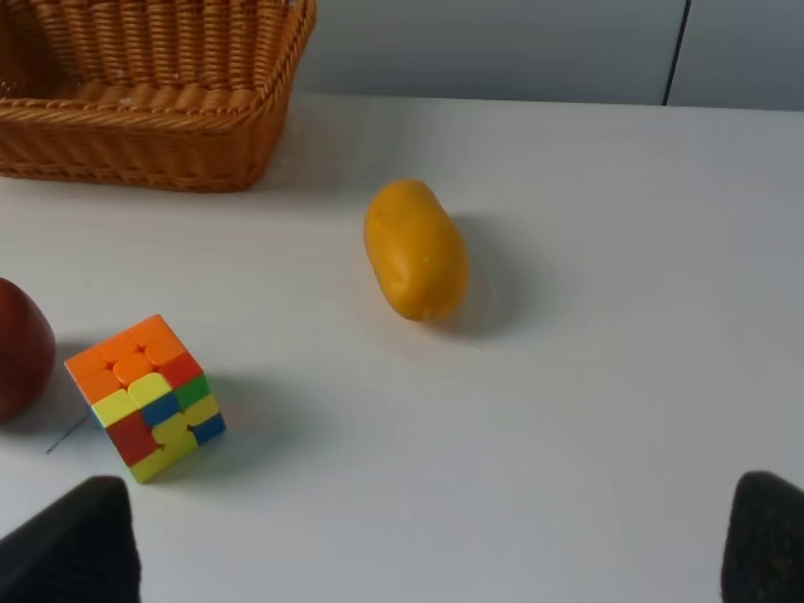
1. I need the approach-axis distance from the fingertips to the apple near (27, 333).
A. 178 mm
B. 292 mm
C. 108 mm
B.
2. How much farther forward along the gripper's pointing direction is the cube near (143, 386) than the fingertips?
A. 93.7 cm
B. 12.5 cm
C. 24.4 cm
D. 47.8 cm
C.
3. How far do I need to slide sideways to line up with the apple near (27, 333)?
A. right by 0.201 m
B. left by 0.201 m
B.
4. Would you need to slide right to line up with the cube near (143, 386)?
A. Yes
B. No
B.
